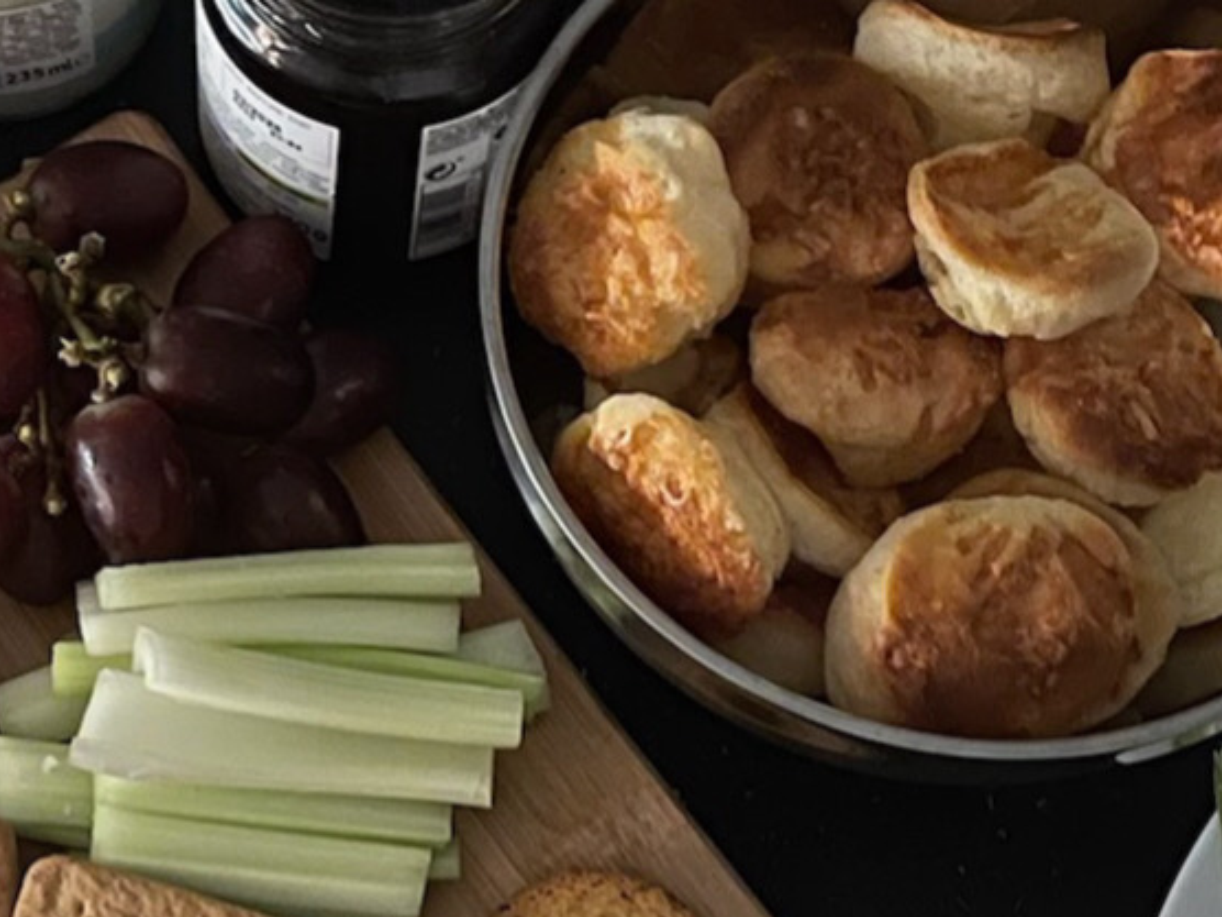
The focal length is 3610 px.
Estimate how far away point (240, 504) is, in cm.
67.5
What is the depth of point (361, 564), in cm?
67.1
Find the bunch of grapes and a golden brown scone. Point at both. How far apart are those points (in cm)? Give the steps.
Bunch of grapes: at (91, 392), depth ≈ 67.9 cm
Golden brown scone: at (998, 623), depth ≈ 62.0 cm
Difference across the image ≈ 16.5 cm
Depth difference = 67.9 − 62.0 = 5.9 cm
Distance = √(difference across the image² + depth difference²) = √(16.5² + 5.9²) = 17.5 cm
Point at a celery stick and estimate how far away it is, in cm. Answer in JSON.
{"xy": [267, 755], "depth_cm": 66.7}
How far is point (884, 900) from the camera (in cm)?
69.4
